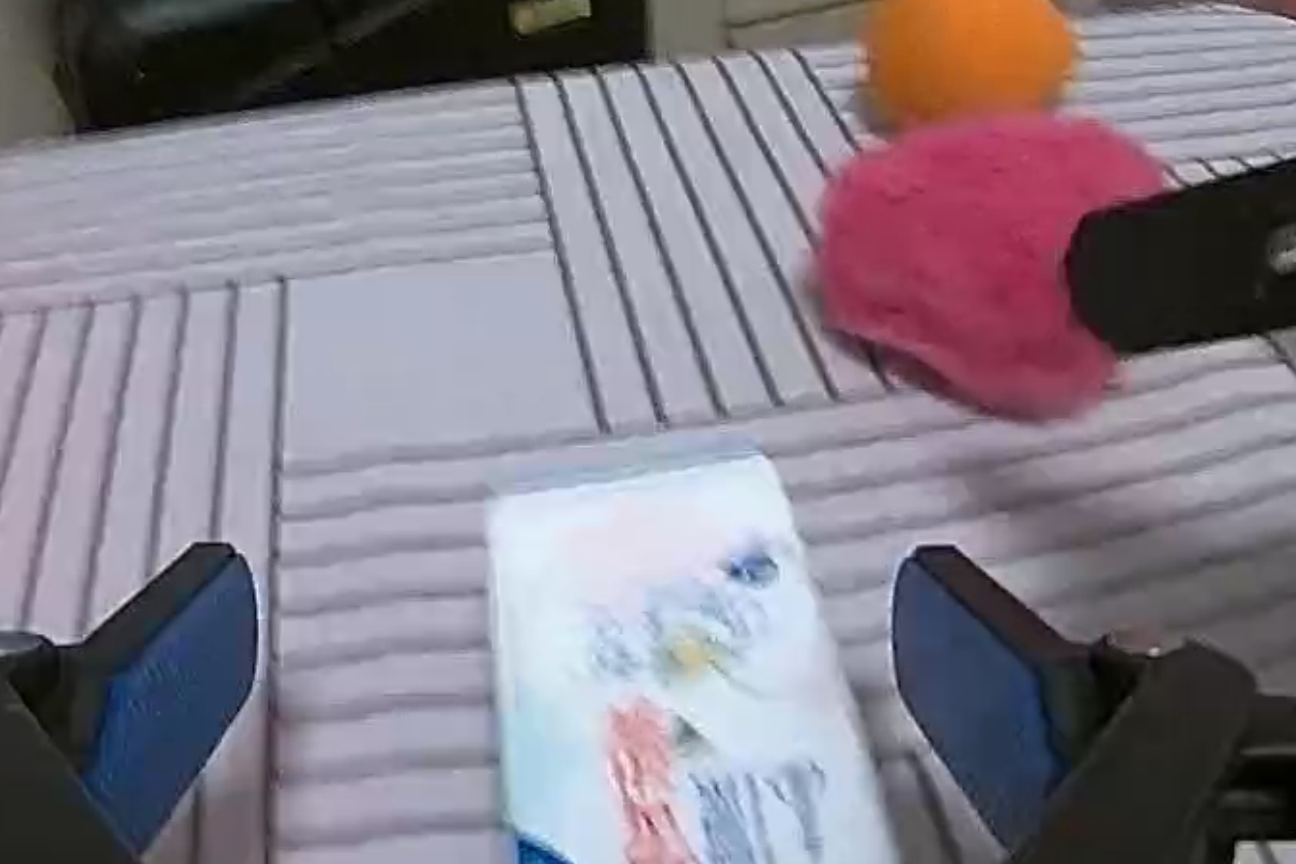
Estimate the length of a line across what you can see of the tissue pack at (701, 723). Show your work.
True size ≈ 4.3 cm
Endpoints: (500, 754), (853, 700)
Size in pixels = √((853 - 500)² + (754 - 700)²) = 357 px
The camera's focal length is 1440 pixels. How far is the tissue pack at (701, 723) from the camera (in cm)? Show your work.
Distance = focal length × true size / size in pixels = 1440 × 4.3 / 357 = 17.3 cm
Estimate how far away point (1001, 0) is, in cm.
30.5
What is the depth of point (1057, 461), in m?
0.226
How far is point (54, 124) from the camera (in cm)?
101.0
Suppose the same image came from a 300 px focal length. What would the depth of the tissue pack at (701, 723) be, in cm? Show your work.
Distance = focal length × true size / size in pixels = 300 × 4.3 / 357 = 3.6 cm
